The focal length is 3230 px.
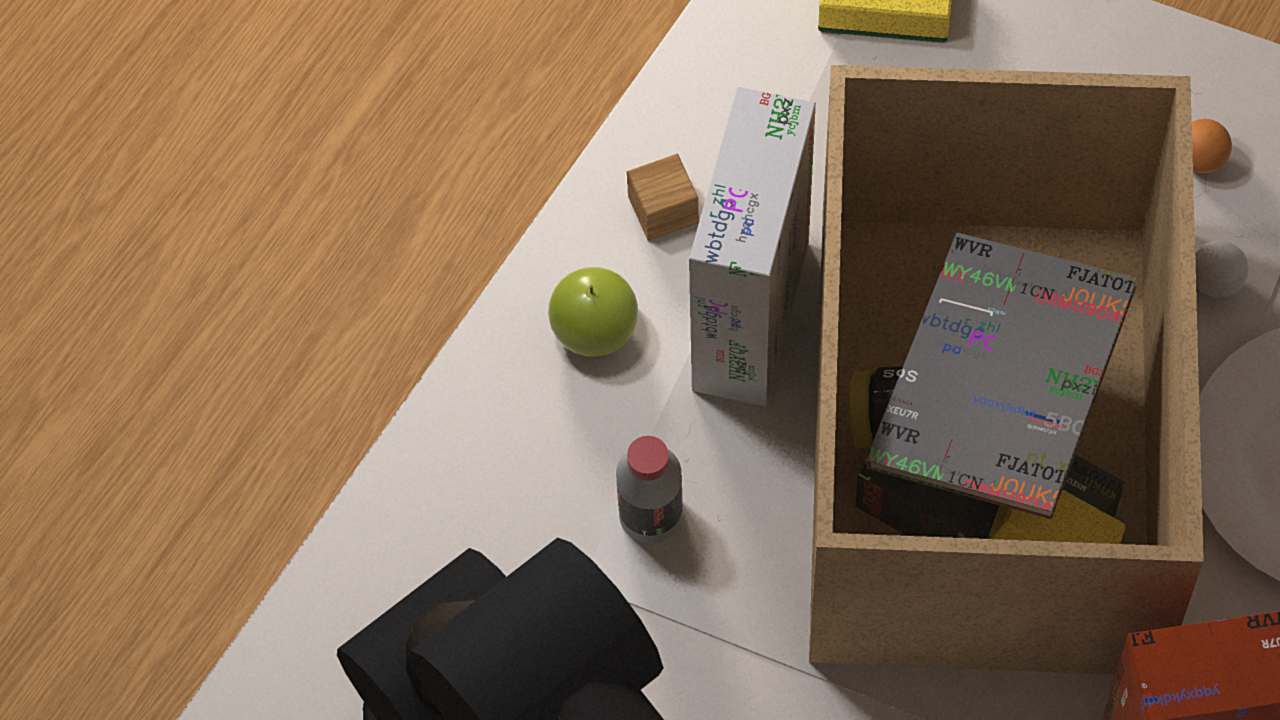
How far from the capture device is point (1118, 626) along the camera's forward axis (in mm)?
2284

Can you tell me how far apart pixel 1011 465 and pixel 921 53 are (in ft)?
1.534

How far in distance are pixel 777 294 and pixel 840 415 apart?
144 millimetres

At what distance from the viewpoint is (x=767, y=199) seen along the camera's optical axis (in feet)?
7.556

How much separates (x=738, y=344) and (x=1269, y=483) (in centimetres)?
41.7

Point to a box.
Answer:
(751, 245)

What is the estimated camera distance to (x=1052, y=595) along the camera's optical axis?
223.8 centimetres

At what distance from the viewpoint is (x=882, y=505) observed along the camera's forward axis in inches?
94.38

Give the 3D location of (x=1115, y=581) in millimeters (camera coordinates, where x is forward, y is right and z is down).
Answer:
(2210, 326, 152)

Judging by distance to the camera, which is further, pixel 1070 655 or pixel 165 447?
pixel 165 447

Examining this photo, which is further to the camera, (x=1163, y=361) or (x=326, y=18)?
(x=326, y=18)

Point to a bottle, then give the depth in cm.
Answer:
(649, 491), 235.0 cm

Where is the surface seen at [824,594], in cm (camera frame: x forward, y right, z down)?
(225.8, 12.9, 16.4)

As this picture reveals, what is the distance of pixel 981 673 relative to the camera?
237.2cm

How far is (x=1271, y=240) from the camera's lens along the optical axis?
2525 millimetres

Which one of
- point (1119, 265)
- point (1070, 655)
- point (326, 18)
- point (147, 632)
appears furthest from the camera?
point (326, 18)

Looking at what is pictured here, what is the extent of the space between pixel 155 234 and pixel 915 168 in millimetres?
1131

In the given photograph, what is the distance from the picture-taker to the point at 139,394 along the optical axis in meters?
3.257

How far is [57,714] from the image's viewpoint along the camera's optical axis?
10.197 feet
